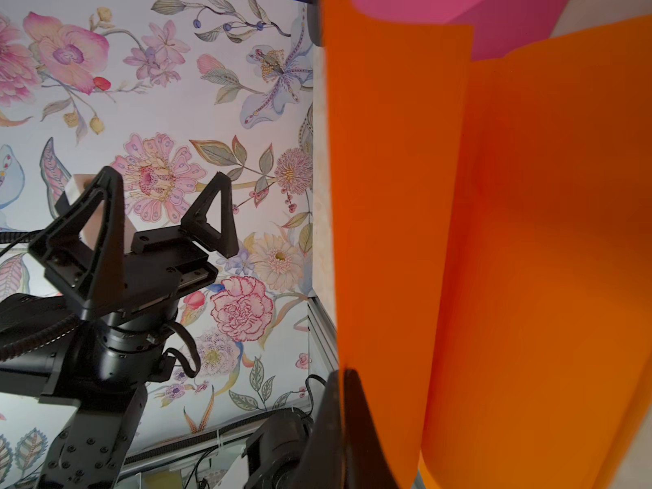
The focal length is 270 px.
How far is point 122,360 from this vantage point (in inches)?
9.97

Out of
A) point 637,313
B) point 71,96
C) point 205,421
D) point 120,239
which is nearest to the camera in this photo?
point 637,313

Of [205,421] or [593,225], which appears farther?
[205,421]

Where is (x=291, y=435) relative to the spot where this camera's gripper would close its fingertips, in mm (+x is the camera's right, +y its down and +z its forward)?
(-48, 173, 255)

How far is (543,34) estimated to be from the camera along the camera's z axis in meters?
0.125

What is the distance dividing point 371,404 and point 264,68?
0.566 meters

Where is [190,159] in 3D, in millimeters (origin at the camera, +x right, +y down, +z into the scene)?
(-254, -151, 529)

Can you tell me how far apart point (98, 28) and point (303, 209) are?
1.411 ft

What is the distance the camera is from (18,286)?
0.503 metres

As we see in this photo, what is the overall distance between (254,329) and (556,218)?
64.1 centimetres

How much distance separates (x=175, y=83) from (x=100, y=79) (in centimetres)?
10.6

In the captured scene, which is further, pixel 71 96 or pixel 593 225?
pixel 71 96

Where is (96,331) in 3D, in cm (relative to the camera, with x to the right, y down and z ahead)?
(-19.9, 7.1, 25.4)

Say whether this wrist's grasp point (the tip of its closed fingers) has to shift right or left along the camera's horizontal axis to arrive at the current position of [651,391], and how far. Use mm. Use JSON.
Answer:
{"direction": "right", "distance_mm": 121}

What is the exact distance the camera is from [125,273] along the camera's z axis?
8.68 inches

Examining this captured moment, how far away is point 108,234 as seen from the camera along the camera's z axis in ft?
0.586

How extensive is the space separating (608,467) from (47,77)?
2.367 ft

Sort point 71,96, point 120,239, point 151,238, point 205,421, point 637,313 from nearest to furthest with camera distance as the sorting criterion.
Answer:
point 637,313 < point 120,239 < point 151,238 < point 71,96 < point 205,421

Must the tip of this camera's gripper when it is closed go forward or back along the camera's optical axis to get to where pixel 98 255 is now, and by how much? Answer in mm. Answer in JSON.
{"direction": "forward", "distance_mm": 83}

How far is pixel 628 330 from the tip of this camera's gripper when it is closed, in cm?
11.5

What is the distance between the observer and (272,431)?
367 mm

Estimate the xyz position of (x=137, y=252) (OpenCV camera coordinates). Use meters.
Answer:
(-0.164, 0.006, 0.251)

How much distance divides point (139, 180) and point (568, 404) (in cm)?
62.3

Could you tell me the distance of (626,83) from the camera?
0.294ft

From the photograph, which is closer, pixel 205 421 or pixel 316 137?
pixel 316 137

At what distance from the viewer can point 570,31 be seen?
0.115 meters

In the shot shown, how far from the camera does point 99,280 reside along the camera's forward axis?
0.179m
